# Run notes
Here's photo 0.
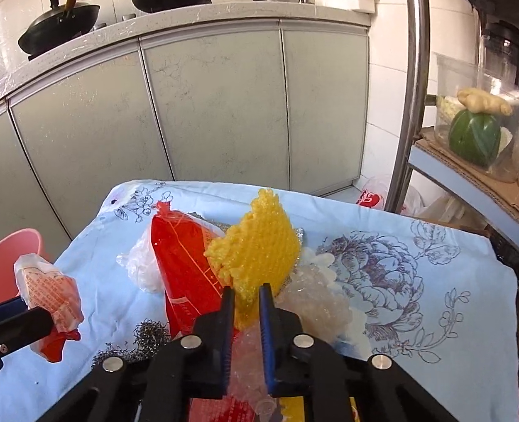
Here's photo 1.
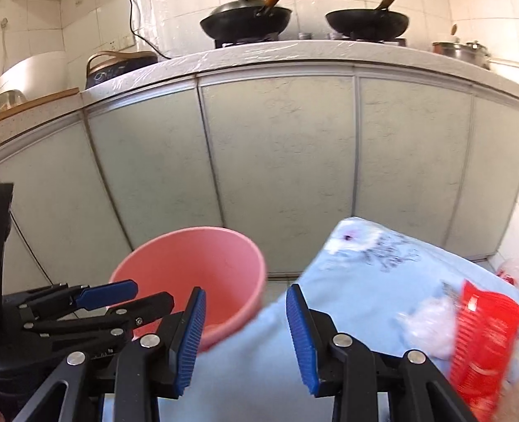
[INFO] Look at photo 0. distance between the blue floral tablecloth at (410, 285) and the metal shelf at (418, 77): 33.2 cm
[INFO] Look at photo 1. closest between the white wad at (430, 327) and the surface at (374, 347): The white wad at (430, 327)
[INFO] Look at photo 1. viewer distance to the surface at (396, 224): 74.9 cm
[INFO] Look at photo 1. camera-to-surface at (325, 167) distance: 67.7 cm
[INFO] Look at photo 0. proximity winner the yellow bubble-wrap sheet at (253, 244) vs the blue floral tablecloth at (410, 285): The yellow bubble-wrap sheet
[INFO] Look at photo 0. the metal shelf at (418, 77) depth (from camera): 31.7 cm
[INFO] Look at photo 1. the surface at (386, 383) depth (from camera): 6.1 cm
